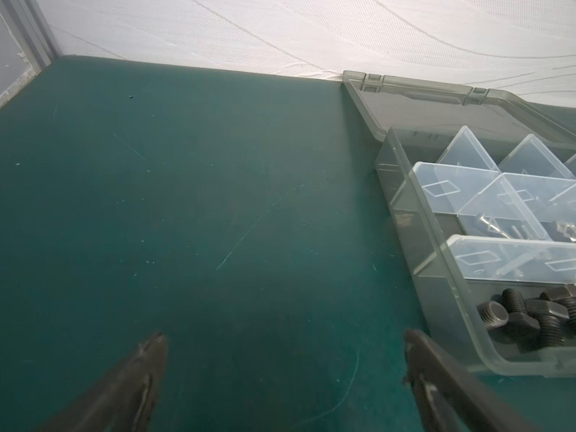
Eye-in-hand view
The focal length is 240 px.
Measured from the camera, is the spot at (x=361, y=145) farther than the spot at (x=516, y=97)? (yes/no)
no
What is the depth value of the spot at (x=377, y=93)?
It's 37.5 cm away.
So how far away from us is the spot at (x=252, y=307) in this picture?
Estimated at 16.8 cm.
